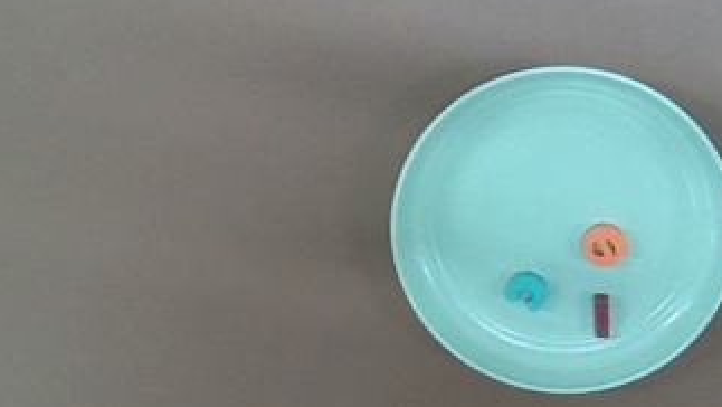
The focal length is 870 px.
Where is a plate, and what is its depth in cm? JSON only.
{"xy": [566, 209], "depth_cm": 51.0}
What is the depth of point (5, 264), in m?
0.582
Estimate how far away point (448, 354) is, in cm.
55.1
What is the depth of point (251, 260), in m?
0.554
